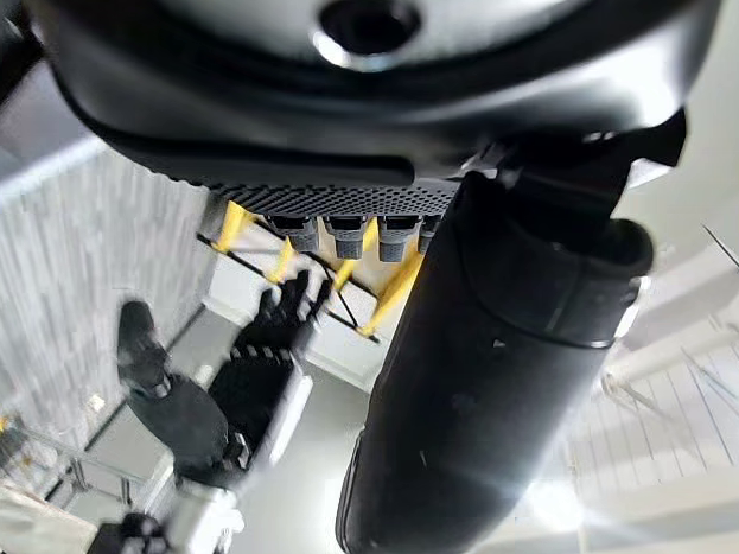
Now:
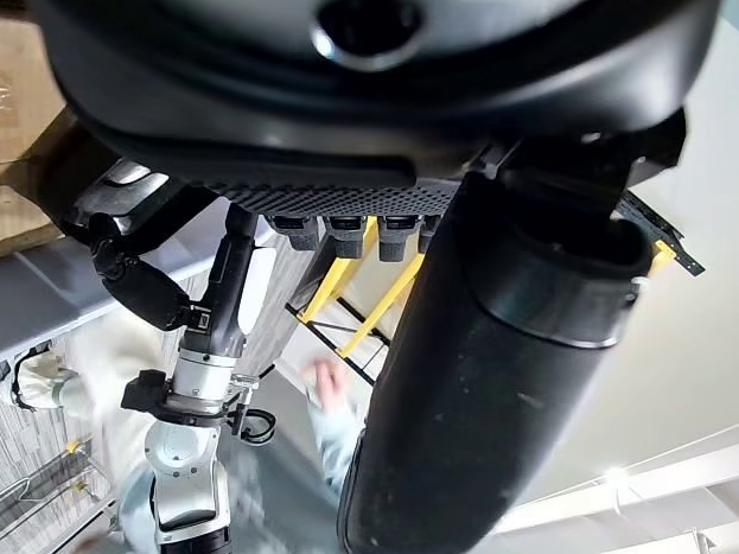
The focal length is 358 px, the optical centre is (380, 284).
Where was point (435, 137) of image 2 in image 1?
on the gripper
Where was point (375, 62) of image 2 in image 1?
moved
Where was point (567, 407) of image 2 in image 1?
on the gripper
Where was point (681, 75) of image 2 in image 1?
on the gripper
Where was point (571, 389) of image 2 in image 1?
on the gripper
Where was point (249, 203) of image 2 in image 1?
on the gripper
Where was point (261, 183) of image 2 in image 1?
on the gripper
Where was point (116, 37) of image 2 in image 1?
on the gripper
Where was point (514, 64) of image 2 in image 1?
on the gripper
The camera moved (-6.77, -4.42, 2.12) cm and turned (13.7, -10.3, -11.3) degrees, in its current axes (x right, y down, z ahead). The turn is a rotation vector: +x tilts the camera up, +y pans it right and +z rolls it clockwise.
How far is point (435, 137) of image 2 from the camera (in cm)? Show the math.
Match in image 1: it moves with the camera, so can't triangulate
Depth by eye ≈ 5.6 cm
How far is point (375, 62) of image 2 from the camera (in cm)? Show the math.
Match in image 1: it moved, so can't triangulate
Depth by eye ≈ 5.1 cm
